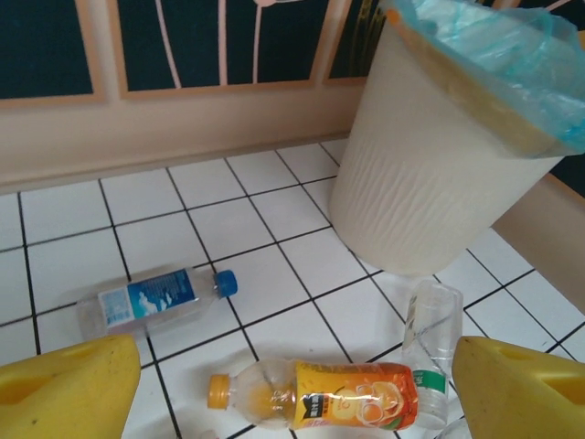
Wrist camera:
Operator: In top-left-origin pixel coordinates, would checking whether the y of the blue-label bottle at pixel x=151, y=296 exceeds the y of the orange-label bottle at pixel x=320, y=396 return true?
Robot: no
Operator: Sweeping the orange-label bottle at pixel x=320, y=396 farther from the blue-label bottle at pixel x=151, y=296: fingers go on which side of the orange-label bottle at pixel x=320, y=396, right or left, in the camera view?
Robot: left
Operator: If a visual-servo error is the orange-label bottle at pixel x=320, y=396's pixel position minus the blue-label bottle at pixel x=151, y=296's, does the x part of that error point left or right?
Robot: right
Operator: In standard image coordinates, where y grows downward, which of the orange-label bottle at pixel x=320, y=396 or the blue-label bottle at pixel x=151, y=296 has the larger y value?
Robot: the orange-label bottle
